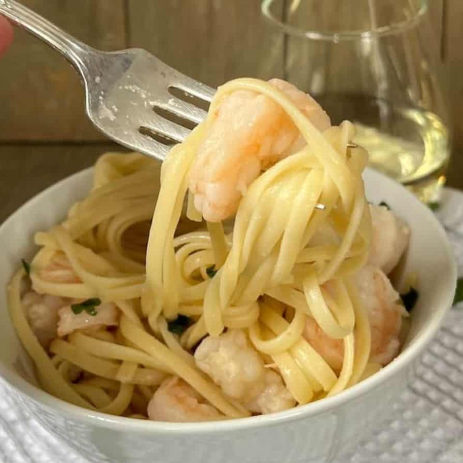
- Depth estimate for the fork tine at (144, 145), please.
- 40.5 centimetres.
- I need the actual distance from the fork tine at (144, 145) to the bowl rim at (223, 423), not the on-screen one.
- 9.8 centimetres.
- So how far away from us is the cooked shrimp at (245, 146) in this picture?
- 37.6 centimetres.
